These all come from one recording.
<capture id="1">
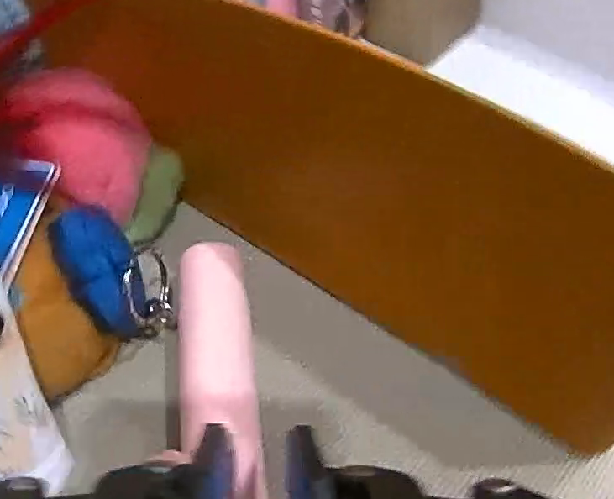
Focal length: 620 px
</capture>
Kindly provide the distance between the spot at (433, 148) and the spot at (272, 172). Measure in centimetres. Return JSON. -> {"answer_cm": 7.3}
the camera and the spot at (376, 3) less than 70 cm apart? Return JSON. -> {"answer": true}
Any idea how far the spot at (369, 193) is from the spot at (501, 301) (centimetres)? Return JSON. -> {"answer_cm": 5.1}
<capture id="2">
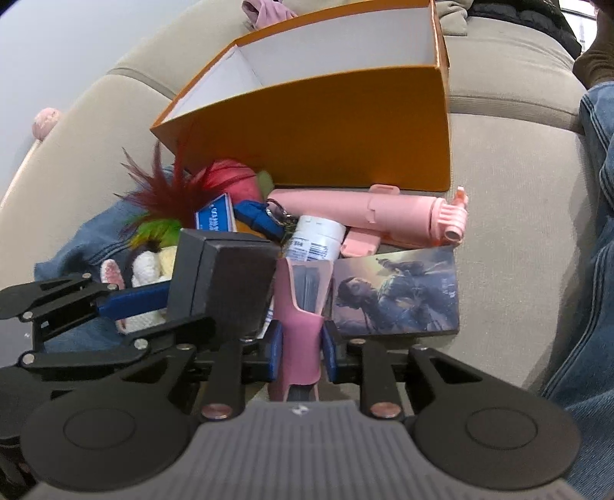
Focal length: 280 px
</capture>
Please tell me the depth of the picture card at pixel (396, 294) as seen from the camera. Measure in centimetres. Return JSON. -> {"answer_cm": 17.1}
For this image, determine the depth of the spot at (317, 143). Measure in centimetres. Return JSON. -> {"answer_cm": 21.0}
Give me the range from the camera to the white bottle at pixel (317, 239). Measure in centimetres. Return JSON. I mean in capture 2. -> {"answer_cm": 21.2}
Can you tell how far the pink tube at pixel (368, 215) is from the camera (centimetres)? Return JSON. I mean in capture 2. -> {"answer_cm": 19.1}
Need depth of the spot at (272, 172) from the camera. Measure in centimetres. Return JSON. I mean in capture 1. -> {"answer_cm": 21.8}
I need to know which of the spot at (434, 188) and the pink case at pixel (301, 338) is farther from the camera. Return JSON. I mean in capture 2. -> {"answer": "spot at (434, 188)"}
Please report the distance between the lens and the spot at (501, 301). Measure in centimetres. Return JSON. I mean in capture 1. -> {"answer_cm": 18.0}
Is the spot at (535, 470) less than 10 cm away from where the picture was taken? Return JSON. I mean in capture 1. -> {"answer": false}
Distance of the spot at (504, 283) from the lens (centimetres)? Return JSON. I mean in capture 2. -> {"answer_cm": 16.2}
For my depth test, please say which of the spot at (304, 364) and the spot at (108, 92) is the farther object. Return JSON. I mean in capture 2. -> {"answer": "spot at (108, 92)"}
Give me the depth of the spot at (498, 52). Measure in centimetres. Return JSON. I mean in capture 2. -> {"answer_cm": 26.3}
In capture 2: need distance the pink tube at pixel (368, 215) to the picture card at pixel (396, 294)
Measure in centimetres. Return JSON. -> {"answer_cm": 5.7}
